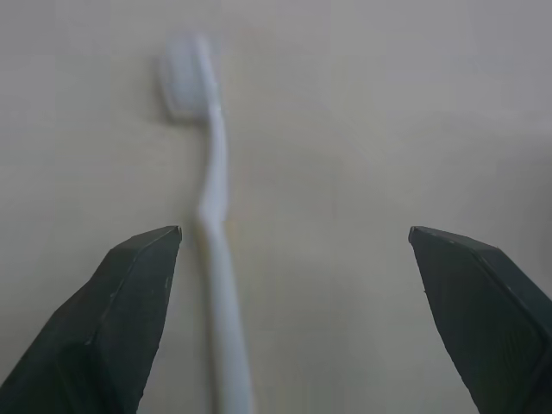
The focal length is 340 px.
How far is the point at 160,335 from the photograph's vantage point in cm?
8.3

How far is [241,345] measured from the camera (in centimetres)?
10.1

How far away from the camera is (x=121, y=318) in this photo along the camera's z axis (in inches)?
2.49

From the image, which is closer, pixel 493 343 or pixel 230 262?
pixel 493 343

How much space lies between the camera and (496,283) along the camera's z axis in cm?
6.6

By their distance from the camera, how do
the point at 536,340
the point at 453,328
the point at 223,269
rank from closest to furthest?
1. the point at 536,340
2. the point at 453,328
3. the point at 223,269

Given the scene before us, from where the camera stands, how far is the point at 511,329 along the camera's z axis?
0.06m

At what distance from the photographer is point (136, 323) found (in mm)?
69

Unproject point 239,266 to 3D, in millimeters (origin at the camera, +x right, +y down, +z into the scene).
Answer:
(-12, 19, 111)

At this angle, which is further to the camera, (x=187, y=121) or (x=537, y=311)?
(x=187, y=121)

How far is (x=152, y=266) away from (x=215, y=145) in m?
0.06

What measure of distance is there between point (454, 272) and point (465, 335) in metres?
0.01

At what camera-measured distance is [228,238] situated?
11.5cm

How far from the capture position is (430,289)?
0.292 feet

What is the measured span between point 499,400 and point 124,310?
0.240 feet

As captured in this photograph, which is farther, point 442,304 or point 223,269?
point 223,269

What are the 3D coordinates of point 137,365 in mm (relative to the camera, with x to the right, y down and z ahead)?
(-28, 32, 68)

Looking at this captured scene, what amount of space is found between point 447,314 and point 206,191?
0.274 feet

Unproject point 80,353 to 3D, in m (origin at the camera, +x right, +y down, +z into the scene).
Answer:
(-0.032, 0.024, 0.055)

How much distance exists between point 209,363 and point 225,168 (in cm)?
6.6

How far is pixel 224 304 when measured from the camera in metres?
0.10

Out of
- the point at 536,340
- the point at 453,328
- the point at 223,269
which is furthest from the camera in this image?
the point at 223,269
